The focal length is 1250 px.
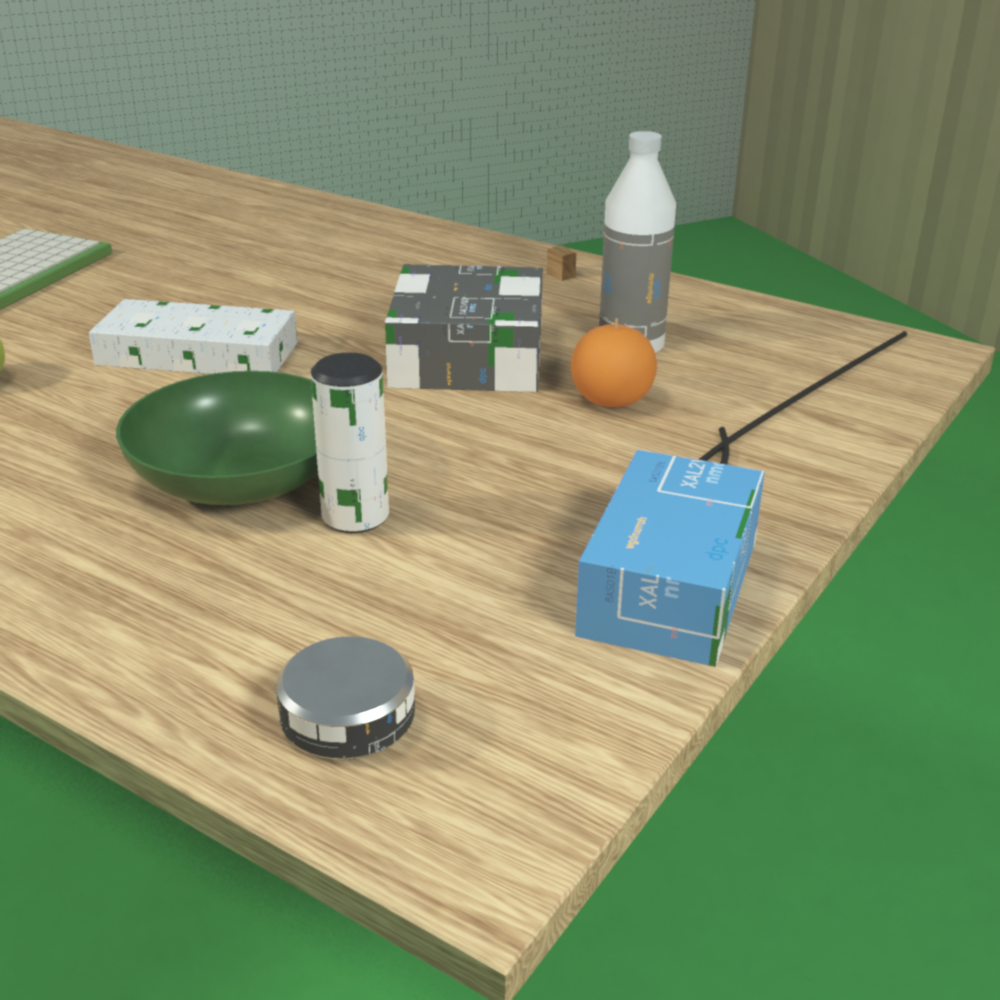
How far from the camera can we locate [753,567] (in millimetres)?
937

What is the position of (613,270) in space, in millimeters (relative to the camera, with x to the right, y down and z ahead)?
(111, -225, 1222)

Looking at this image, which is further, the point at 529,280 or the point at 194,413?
the point at 529,280

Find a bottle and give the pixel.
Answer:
(638, 243)

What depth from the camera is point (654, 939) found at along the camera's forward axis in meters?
1.711

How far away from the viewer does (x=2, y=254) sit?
1.443 metres

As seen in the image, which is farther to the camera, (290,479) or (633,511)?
(290,479)

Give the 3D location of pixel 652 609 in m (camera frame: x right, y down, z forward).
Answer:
(0.101, 0.073, 0.829)

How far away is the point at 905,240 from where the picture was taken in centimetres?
359.0

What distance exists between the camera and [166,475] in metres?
0.948

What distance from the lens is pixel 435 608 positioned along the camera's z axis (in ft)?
2.921

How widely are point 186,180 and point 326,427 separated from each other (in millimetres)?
955

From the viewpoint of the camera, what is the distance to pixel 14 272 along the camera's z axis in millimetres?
1392

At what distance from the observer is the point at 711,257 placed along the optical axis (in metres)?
3.963

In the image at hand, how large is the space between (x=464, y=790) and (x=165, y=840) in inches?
49.76

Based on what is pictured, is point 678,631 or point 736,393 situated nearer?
point 678,631

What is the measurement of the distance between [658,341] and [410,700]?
60.8 centimetres

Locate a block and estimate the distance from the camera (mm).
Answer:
[561, 262], 1418 mm

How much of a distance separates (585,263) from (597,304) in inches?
4.92
